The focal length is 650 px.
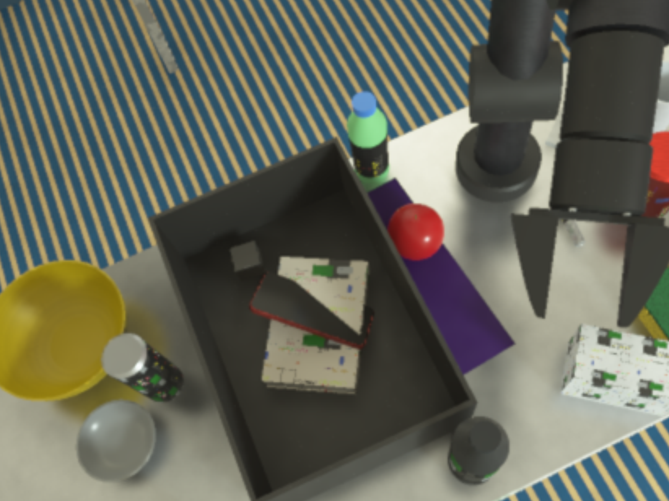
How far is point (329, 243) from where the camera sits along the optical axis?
917mm

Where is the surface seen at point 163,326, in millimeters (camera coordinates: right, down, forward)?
(-233, 104, 896)

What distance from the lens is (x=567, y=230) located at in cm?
88.6

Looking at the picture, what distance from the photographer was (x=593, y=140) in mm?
428

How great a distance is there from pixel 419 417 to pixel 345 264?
21.9cm

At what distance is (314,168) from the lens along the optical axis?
2.882 ft

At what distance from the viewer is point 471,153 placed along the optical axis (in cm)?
91.5

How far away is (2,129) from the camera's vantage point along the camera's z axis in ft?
7.248

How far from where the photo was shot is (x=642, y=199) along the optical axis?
42.7 centimetres

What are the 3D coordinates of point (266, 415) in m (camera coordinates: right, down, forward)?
(-0.087, 0.210, 0.822)

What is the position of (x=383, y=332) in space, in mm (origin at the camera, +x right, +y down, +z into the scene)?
(64, 108, 851)

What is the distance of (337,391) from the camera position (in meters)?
0.823

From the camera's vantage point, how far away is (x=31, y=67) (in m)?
2.311
